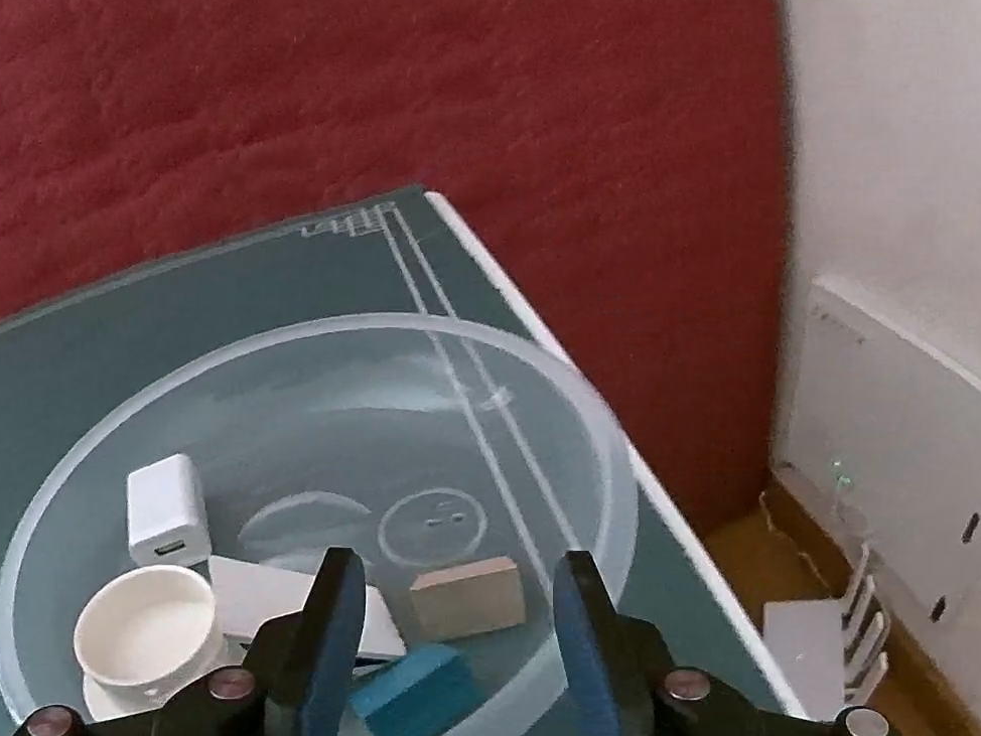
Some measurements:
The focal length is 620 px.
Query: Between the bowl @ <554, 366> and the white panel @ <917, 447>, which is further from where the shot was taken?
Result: white panel
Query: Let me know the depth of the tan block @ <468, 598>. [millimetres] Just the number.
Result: 173
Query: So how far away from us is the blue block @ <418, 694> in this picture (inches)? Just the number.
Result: 5.6
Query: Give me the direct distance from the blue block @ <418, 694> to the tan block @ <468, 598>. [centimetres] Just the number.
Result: 3.8
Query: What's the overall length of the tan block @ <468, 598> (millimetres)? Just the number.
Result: 33
